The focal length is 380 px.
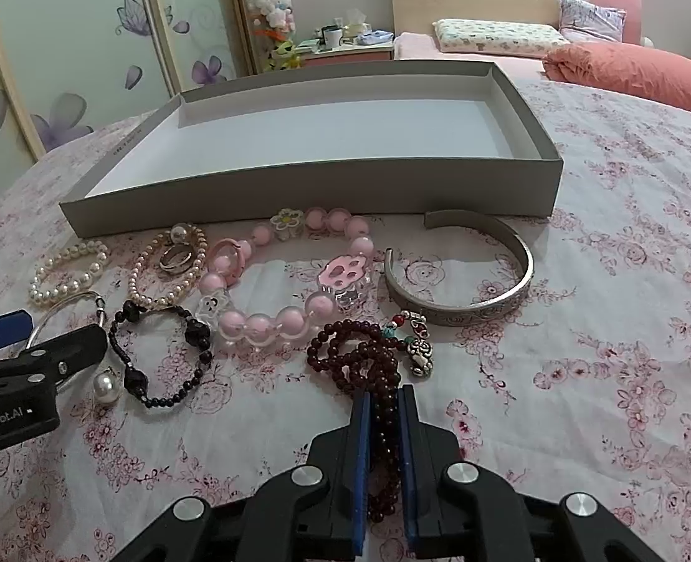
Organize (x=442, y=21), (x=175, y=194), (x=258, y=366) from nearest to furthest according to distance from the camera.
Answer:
(x=258, y=366), (x=175, y=194), (x=442, y=21)

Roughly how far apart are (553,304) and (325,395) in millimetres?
101

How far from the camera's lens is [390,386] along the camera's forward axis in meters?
0.12

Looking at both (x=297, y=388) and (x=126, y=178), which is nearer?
(x=297, y=388)

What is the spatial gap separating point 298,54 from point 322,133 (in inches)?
72.80

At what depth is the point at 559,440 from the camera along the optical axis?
106mm

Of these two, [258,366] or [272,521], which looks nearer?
[272,521]

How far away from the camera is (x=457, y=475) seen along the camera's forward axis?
0.07 m

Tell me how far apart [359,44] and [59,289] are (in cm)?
199.3

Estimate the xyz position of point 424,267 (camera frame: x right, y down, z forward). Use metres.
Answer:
(0.036, -0.006, 0.171)

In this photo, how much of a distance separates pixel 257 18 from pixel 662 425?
2313 millimetres

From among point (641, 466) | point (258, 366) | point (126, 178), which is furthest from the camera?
point (126, 178)

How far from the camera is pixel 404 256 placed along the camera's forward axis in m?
0.18

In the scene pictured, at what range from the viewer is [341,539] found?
0.06m

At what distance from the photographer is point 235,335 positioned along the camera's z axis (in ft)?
0.51

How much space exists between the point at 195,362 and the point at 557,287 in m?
0.16

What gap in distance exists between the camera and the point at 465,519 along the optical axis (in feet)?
0.21

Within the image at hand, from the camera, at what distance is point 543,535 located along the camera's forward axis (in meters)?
0.06

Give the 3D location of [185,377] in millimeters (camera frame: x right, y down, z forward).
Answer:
(-68, 39, 148)

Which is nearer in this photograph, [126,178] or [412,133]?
[412,133]

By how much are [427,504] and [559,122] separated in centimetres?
31.9

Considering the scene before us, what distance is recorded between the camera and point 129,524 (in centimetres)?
10.4

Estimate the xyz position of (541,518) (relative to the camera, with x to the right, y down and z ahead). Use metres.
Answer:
(0.041, 0.050, 0.062)
